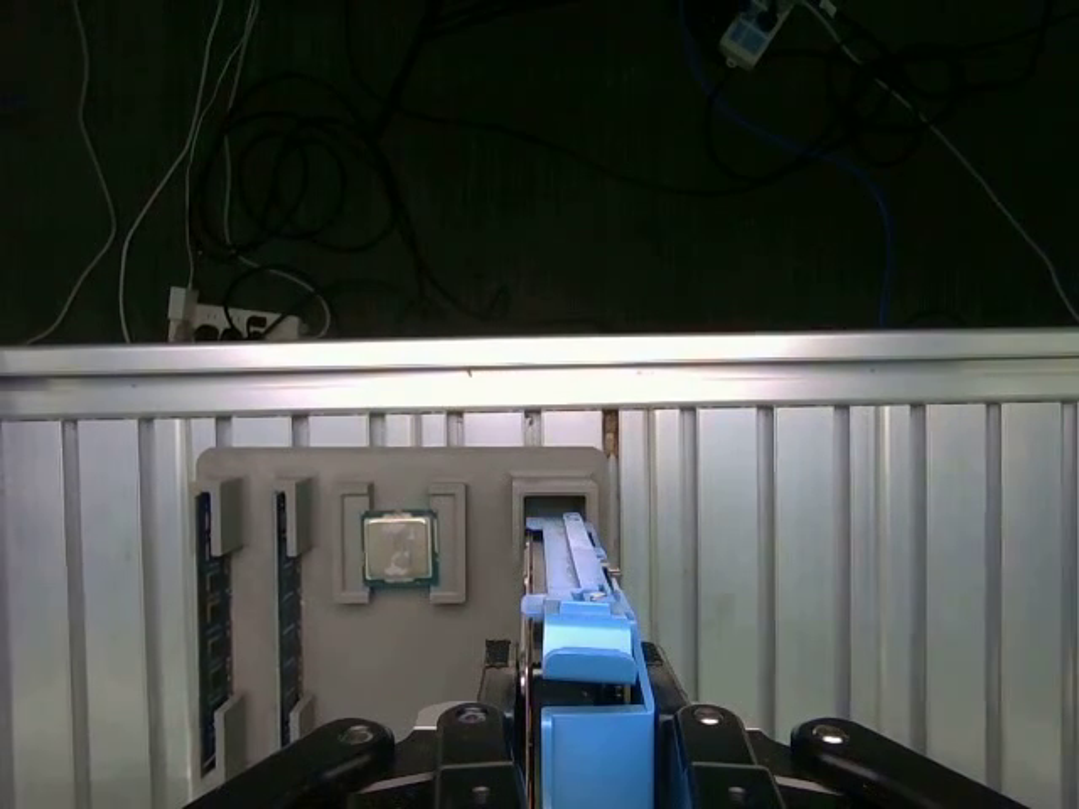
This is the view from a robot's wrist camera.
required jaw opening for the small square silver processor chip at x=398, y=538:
3.5 centimeters
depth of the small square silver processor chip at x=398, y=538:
32.0 centimeters
